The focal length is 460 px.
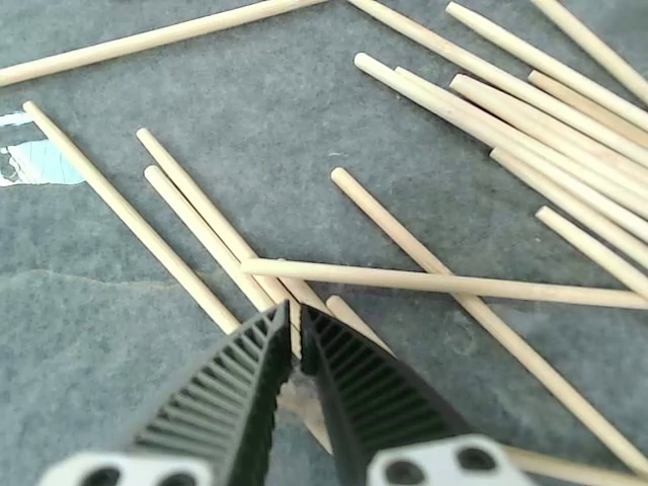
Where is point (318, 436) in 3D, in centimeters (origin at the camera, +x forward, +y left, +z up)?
(13.7, 0.1, -5.7)

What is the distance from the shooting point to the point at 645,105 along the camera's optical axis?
0.165m

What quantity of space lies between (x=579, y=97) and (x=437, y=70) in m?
0.052

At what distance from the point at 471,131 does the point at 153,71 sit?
11.9 cm

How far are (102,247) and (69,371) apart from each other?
1.59 inches

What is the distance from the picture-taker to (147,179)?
16.0 cm

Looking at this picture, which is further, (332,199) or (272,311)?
(332,199)

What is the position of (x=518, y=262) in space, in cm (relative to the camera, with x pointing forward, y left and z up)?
(15.2, -6.5, -0.6)

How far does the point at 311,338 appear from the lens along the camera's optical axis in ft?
0.354

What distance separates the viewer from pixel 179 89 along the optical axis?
0.170m

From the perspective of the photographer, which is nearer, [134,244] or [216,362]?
[216,362]

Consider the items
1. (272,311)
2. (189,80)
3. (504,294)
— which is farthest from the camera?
(189,80)

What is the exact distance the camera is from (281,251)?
15.4 cm

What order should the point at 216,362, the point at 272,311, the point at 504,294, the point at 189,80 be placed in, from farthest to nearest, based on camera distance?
the point at 189,80 > the point at 504,294 > the point at 272,311 > the point at 216,362

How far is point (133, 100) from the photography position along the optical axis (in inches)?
6.63

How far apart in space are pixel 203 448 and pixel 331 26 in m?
0.156

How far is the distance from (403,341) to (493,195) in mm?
59

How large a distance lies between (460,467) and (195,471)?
38 millimetres

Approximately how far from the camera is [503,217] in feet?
0.512

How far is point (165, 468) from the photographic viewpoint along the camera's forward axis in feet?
0.216

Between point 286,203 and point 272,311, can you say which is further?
point 286,203

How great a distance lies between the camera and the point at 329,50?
6.83 inches

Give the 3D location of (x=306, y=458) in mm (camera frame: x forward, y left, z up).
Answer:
(137, 5, -64)
